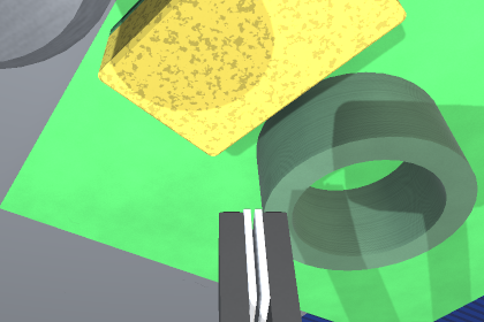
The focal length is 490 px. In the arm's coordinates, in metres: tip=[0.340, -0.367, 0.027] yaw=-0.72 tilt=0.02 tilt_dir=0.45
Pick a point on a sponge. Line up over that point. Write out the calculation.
Sponge: pixel (250, 15)
Where the gripper would land: (234, 43)
Offset right in the image ≈ 0.005 m
Offset up in the image ≈ 0.012 m
Image right, in the arm's axes = (cos(yaw), sin(yaw)) = (cos(-0.72), sin(-0.72)) = (0.752, -0.659)
Image up, in the arm's axes = (-sin(yaw), cos(yaw)) = (0.659, 0.752)
Move = offset right * image right + offset up * image up = 0.005 * (0.752, -0.659) + 0.012 * (0.659, 0.752) = (0.012, 0.006) m
New position = tip + move = (0.340, -0.367) + (0.012, 0.006) = (0.352, -0.361) m
Length of the move = sqrt(0.012^2 + 0.006^2) = 0.013 m
Lined up before moving (within 0.02 m)? 0.013 < 0.02, so yes
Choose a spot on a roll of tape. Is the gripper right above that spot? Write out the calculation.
Roll of tape: pixel (382, 206)
Where the gripper would land: (234, 43)
Offset right in the image ≈ 0.092 m
Offset up in the image ≈ -0.123 m
Image right, in the arm's axes = (cos(yaw), sin(yaw)) = (cos(-0.72), sin(-0.72)) = (0.752, -0.659)
Image up, in the arm's axes = (-sin(yaw), cos(yaw)) = (0.659, 0.752)
Move = offset right * image right + offset up * image up = 0.092 * (0.752, -0.659) + (-0.123) * (0.659, 0.752) = (-0.012, -0.153) m
New position = tip + move = (0.340, -0.367) + (-0.012, -0.153) = (0.328, -0.520) m
Length of the move = sqrt((-0.012)^2 + (-0.153)^2) = 0.153 m
Lined up (within 0.02 m)? 0.153 >= 0.02, so no
